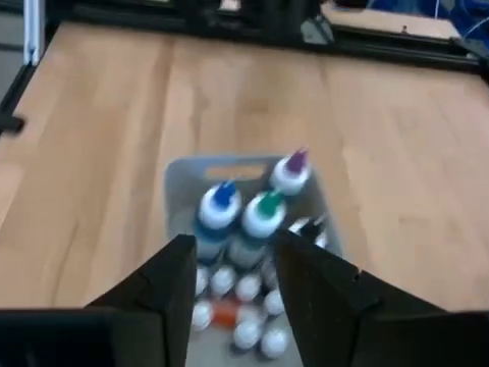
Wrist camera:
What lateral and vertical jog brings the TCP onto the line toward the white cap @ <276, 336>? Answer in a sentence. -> To face the white cap @ <276, 336> head-on, the hand should translate 4.9 centimetres right and 16.0 centimetres down.
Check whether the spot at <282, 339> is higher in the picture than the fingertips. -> No.
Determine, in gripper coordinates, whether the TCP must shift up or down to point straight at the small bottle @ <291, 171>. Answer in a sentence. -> For pointing at the small bottle @ <291, 171>, the required vertical shift in the gripper's own frame is down.
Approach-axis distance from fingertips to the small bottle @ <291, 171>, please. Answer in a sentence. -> The remaining forward travel before the fingers are even with the small bottle @ <291, 171> is 16.3 centimetres.
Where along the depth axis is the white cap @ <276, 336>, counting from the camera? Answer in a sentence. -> The z-distance from the camera to the white cap @ <276, 336> is 27.5 centimetres.
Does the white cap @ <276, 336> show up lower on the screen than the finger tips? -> Yes.
